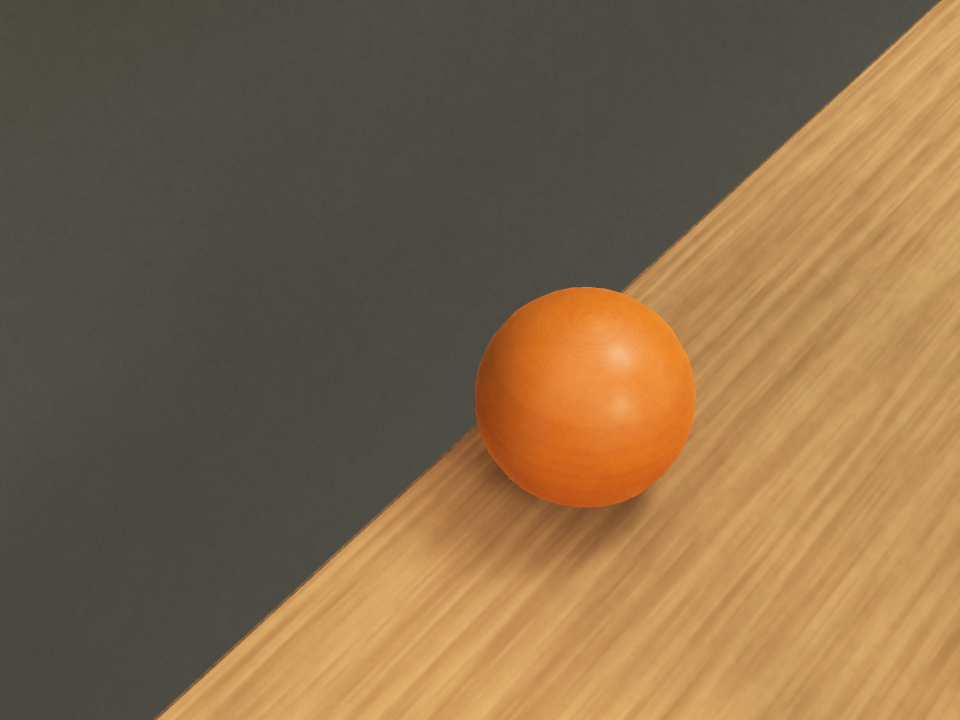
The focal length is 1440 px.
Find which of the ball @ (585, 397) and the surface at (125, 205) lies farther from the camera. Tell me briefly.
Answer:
The surface at (125, 205), by depth.
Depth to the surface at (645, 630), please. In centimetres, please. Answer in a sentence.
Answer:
It's about 41.8 cm away.
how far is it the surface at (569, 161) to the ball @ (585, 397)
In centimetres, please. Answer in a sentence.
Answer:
The distance is about 48.2 cm.
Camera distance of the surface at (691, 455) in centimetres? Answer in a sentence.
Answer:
I'd estimate 46.5 cm.
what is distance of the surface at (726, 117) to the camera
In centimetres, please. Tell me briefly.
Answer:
About 103.4 cm from the camera.
